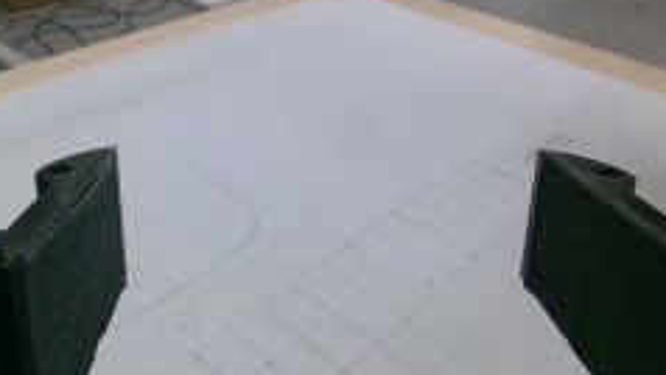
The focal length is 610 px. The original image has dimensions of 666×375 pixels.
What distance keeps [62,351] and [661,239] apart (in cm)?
7.4

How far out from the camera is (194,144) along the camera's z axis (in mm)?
369

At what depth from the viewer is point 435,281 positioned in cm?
29.5

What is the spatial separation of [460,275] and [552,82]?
25.0cm

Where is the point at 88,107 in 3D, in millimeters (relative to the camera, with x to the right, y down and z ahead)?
(-165, -54, 392)

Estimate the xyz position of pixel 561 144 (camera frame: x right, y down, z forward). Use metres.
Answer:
(0.147, -0.029, 0.412)

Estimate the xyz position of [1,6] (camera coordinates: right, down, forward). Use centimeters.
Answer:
(-126.5, -68.9, 216.2)

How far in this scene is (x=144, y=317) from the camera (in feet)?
0.84

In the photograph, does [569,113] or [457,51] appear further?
[457,51]

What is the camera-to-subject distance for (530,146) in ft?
1.32

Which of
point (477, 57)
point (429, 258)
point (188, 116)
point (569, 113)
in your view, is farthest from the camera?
point (477, 57)

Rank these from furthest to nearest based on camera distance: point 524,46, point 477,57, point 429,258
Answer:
point 524,46
point 477,57
point 429,258

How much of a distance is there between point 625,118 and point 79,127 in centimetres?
37.4

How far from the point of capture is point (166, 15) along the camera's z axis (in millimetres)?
2218

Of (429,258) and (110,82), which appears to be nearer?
(429,258)

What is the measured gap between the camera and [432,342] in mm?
265

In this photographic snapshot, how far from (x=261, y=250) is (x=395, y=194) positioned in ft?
0.29

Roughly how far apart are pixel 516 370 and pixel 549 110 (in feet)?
0.80

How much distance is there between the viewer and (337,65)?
481 millimetres

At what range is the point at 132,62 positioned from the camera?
1.481 ft

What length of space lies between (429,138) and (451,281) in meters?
0.13

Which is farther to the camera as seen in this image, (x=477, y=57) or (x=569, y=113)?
(x=477, y=57)

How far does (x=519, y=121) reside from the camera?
1.411 feet
